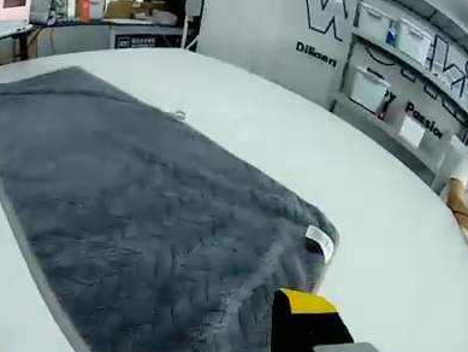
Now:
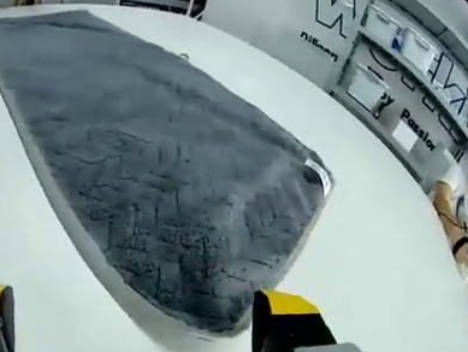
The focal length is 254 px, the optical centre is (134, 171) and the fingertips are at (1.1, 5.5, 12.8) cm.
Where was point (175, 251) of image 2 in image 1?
out of view
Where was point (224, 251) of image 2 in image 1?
out of view
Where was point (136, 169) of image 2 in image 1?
[134, 285]
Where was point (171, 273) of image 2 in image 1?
out of view
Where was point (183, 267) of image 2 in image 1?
out of view
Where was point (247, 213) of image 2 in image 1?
[241, 312]
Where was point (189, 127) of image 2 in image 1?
[186, 221]
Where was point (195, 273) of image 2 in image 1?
out of view
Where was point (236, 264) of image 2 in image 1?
out of view
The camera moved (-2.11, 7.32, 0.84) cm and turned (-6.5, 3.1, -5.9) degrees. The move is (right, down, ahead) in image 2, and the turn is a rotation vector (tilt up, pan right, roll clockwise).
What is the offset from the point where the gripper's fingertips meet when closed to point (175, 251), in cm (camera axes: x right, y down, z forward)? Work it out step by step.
Same point in image 1: out of view, so can't triangulate
Depth by eye: about 14.7 cm
Right of the camera: about 2.5 cm
Down from the camera: about 4.8 cm
From the fingertips = (right, down, depth) - fingertips = (2.5, 4.8, 14.7) - (1.1, 5.5, 12.8) = (1.4, -0.7, 1.9) cm
Would closing now pinch that exact spot? no
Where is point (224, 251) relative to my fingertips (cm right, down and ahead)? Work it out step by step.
Same point in image 1: out of view, so can't triangulate
Depth by eye: about 15.1 cm
Right of the camera: about 5.8 cm
Down from the camera: about 5.2 cm
From the fingertips = (right, down, depth) - fingertips = (5.8, 5.2, 15.1) - (1.1, 5.5, 12.8) = (4.7, -0.3, 2.3) cm
Would closing now pinch that exact spot? no
